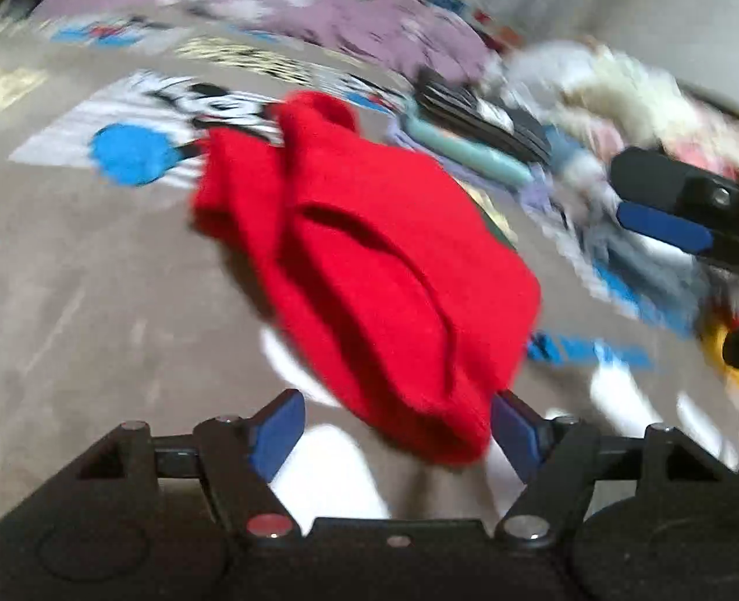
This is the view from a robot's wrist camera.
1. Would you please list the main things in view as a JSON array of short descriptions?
["red cloth item", "grey-brown fabric surface with cartoon prints", "crumpled purple fabric", "dark striped item", "light teal item", "pile of pale fluffy items", "black gripper with blue pads"]
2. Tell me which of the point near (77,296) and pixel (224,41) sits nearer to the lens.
the point near (77,296)
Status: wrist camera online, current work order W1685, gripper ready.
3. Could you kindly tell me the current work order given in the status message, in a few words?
Work order W1685
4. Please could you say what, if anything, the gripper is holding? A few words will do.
Nothing; its jaws are open.
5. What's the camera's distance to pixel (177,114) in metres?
about 0.399 meters
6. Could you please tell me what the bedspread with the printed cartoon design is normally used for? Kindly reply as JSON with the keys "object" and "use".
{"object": "bedspread", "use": "covering a bed"}
